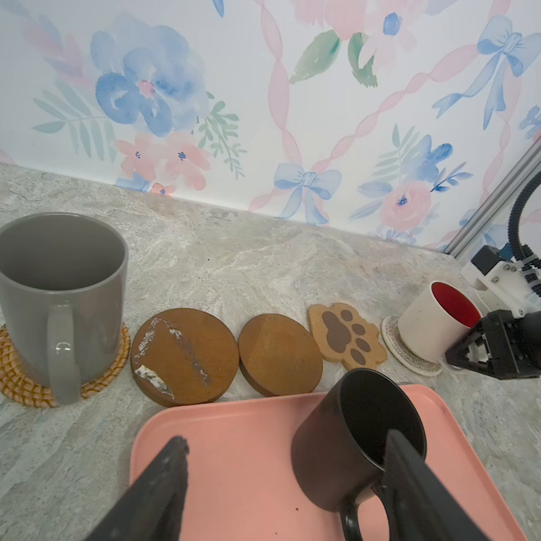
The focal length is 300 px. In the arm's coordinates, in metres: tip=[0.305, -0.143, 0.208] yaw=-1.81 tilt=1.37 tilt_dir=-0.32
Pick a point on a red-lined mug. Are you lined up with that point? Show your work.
Red-lined mug: pixel (431, 323)
Where the gripper would land if lowered straight down: below the image
Gap right in the image ≈ 0.265 m
Gap up in the image ≈ 0.239 m
Image right, in the arm's axes = (cos(yaw), sin(yaw)) = (cos(-1.81), sin(-1.81)) = (-0.237, -0.972)
Image up, in the arm's axes = (-sin(yaw), cos(yaw)) = (0.972, -0.237)
Move = gap right × image right + gap up × image up = 0.265 × (-0.237, -0.972) + 0.239 × (0.972, -0.237) = (0.170, -0.314) m
New position = tip + move = (0.305, -0.143) + (0.170, -0.314) = (0.475, -0.457) m
Length of the move = √(0.170² + (-0.314)²) = 0.357 m
Lined up (within 0.02 m)? 0.357 ≥ 0.02, so no
